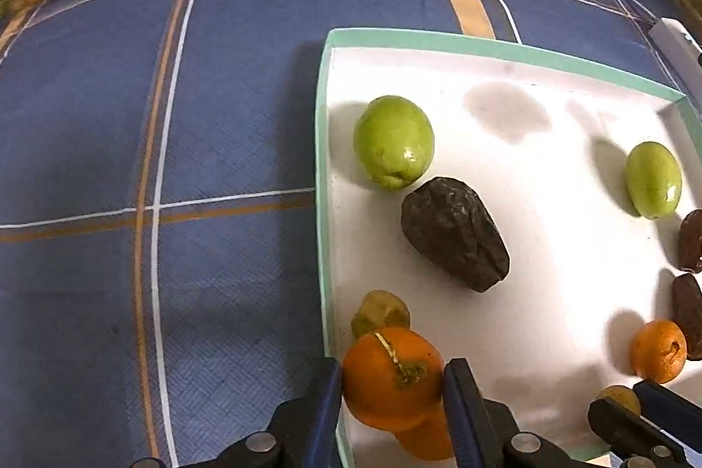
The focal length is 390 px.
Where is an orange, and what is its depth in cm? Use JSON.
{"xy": [391, 378], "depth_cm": 11.8}
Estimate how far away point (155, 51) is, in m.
0.20
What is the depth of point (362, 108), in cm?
20.6
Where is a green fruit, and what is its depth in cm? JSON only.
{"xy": [394, 140], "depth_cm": 16.6}
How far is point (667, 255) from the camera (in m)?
0.21
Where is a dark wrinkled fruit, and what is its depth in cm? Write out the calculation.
Pixel: (455, 232)
Edges: (421, 184), (489, 288)
Apparent size = sqrt((489 - 421)**2 + (288 - 184)**2) = 124 px
True size ~ 5.5 cm
Distance from the camera = focal length * true size / apparent size = 390 * 5.5 / 124 = 17.3 cm
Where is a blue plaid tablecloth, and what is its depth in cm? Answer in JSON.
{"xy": [62, 198], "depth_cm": 16.6}
